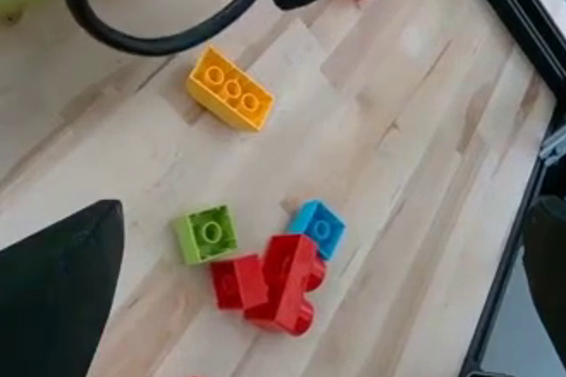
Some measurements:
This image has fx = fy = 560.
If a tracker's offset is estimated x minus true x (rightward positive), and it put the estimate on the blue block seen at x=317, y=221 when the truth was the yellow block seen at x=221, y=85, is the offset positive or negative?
positive

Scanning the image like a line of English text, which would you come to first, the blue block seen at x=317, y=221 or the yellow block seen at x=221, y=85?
the yellow block

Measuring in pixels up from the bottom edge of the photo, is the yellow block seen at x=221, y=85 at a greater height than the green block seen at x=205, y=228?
yes

